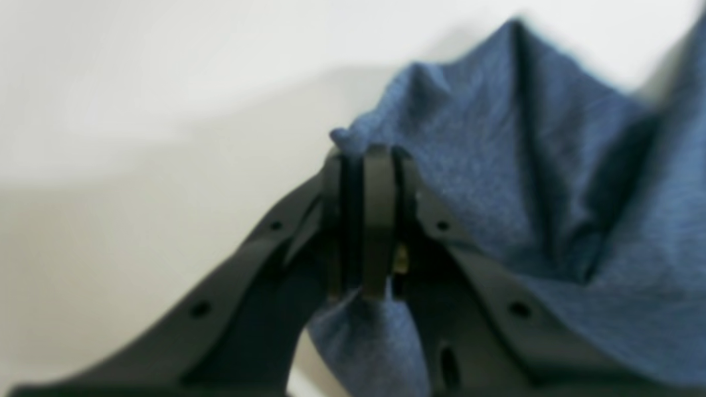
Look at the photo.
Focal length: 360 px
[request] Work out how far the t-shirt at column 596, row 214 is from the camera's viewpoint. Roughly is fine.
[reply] roughly 14 cm
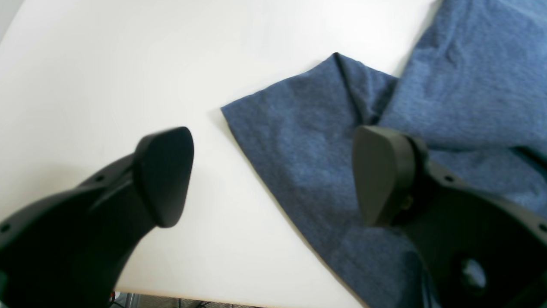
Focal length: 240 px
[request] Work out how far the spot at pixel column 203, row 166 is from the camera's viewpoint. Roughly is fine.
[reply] roughly 21 cm
